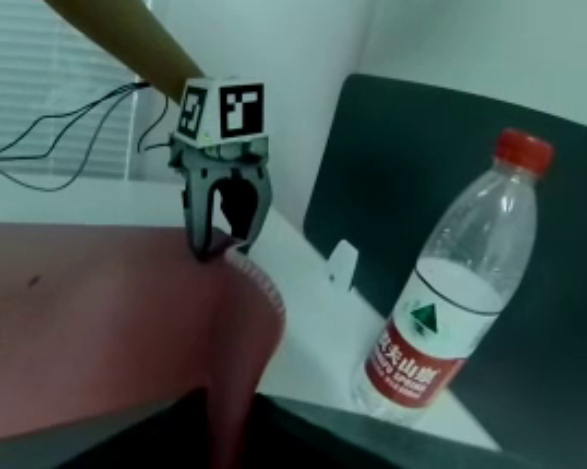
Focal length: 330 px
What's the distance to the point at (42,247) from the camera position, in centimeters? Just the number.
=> 29.3
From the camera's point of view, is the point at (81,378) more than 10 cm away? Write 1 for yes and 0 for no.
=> 1
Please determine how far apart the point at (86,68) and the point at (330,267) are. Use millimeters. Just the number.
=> 529
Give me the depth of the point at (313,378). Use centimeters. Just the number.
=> 26.9
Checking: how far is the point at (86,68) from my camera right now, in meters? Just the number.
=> 0.469
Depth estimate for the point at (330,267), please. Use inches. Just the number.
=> 16.8
